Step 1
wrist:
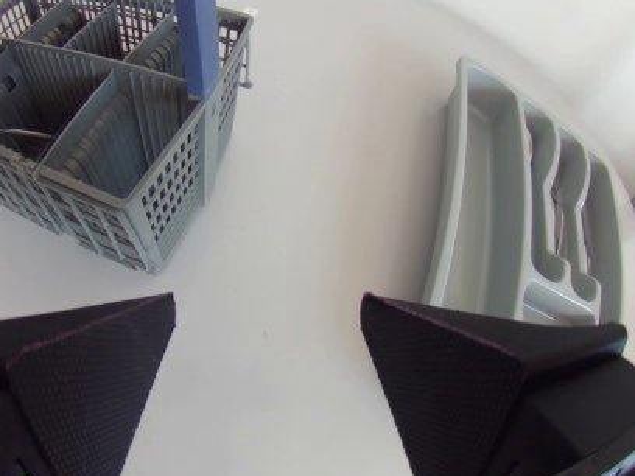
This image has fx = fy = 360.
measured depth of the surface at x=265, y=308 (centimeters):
24
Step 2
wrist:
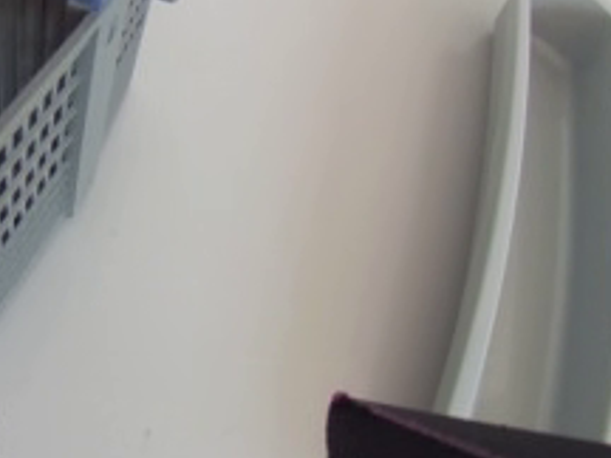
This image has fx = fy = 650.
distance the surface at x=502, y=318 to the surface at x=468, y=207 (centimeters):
6
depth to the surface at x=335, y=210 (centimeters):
29
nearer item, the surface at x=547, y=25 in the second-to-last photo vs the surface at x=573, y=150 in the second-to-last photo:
surface at x=573, y=150 in the second-to-last photo
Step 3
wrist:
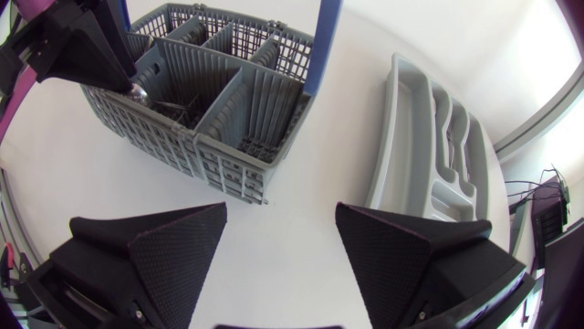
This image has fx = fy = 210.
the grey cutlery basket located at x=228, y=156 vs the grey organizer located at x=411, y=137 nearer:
grey cutlery basket
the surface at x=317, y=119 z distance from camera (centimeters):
29
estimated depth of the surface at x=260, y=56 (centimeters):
18
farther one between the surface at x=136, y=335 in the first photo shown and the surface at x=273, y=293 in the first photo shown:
surface at x=273, y=293 in the first photo shown
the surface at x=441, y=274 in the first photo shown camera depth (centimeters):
24
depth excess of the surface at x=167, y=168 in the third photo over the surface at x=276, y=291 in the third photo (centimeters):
3
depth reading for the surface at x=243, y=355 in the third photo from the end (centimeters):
23
